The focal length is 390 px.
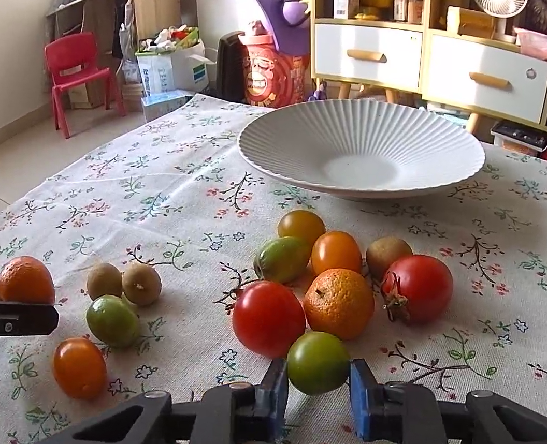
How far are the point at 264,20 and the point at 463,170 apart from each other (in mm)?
1251

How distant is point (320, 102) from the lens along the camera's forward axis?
40.0 cm

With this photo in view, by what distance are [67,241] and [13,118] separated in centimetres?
231.5

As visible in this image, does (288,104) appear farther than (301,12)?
Yes

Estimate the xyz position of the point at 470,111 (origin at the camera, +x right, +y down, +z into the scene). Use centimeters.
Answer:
(58.0, -35.8, 103.3)

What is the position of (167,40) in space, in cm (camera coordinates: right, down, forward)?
(-47.7, -80.6, 151.8)

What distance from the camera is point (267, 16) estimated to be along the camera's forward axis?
1.236m

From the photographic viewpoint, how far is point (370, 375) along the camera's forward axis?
10.8 cm

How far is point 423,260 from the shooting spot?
19.1cm

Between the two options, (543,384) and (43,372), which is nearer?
(543,384)

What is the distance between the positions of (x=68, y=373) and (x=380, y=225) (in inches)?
8.69

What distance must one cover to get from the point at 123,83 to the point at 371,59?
1.290 m

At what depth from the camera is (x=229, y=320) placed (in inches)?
8.37

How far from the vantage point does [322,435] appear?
147 mm

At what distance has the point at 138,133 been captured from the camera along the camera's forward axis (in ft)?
1.623

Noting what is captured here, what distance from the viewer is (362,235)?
263 millimetres

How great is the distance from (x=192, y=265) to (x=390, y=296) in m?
0.133

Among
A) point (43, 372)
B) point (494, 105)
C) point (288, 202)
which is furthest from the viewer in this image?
point (494, 105)

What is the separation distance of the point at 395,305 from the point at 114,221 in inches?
9.43

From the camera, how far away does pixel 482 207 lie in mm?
289

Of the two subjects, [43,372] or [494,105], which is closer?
[43,372]

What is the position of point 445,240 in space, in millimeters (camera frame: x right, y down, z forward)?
(117, 11, 246)

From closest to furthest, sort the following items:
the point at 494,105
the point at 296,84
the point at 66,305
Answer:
the point at 66,305
the point at 494,105
the point at 296,84
